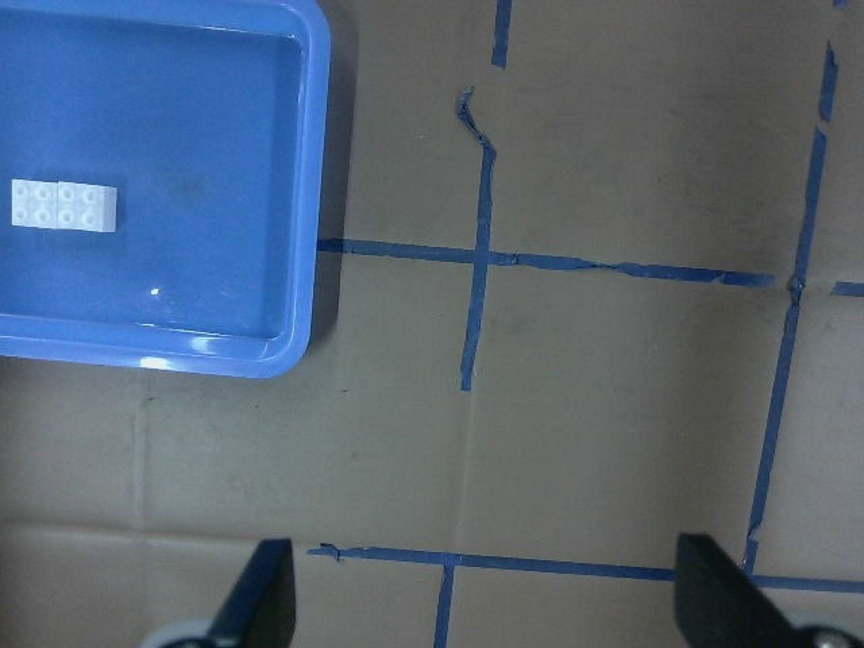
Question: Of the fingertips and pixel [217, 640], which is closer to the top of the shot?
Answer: the fingertips

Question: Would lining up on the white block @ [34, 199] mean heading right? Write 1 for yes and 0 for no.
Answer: 0

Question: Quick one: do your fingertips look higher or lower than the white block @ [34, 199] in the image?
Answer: lower

